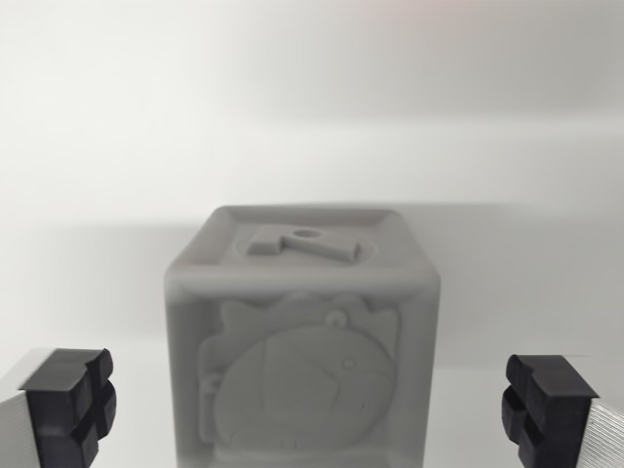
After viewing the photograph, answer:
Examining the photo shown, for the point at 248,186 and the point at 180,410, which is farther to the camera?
the point at 248,186

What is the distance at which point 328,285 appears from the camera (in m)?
0.096

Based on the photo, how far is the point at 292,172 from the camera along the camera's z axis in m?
0.141

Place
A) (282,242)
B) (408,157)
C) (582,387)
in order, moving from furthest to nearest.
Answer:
(408,157) > (282,242) > (582,387)

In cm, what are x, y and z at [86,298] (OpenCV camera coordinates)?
(-7.2, 1.9, 15.3)

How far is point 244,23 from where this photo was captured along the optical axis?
0.425ft

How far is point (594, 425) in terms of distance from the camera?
0.087 m

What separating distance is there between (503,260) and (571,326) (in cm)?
3.2

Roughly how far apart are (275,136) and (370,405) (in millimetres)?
76

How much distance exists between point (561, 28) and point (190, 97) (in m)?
0.099

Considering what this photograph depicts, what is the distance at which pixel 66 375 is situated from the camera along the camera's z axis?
9.2 centimetres

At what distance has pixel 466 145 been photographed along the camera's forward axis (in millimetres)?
139

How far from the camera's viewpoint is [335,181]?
142 millimetres

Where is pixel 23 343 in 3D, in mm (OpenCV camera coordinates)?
(-94, 34, 158)

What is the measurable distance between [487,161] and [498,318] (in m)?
0.050

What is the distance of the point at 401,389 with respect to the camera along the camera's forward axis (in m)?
0.103

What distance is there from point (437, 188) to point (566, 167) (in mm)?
36

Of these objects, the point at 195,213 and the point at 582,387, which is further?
the point at 195,213

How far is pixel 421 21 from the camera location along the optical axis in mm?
129

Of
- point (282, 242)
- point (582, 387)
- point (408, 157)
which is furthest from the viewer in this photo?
point (408, 157)

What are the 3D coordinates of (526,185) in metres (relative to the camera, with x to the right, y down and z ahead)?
(0.059, -0.014, 0.142)

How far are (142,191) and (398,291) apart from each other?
3.33 inches

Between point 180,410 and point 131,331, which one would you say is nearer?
point 180,410
